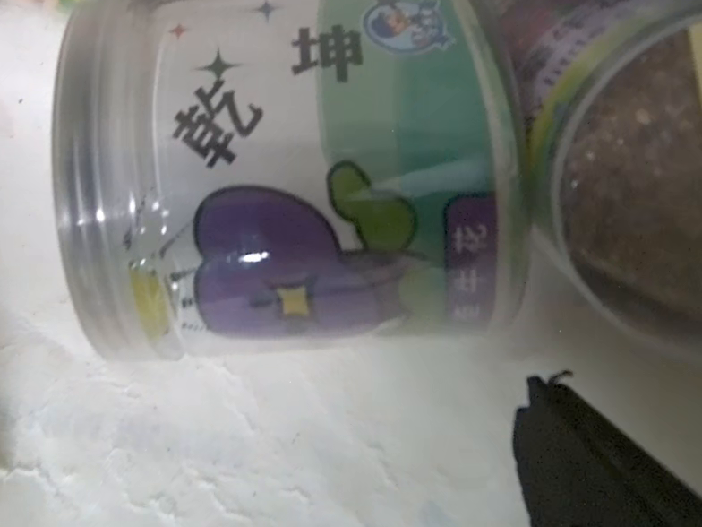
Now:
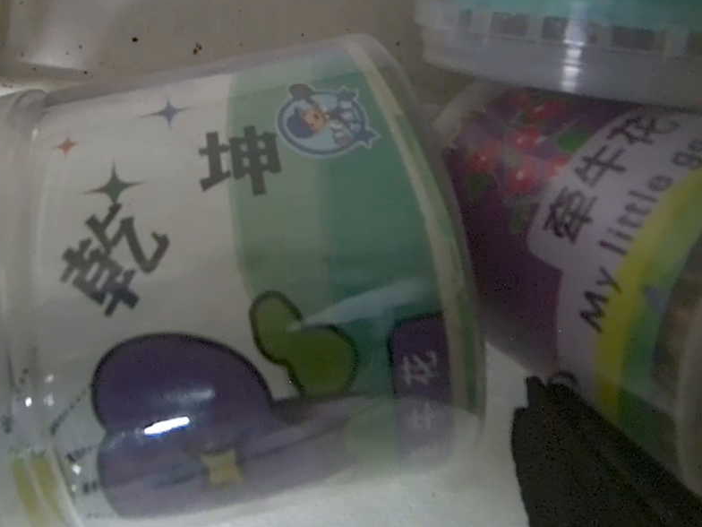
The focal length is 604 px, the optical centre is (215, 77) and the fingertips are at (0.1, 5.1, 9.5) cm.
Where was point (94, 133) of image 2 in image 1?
[202, 22]
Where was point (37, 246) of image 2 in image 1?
[153, 108]
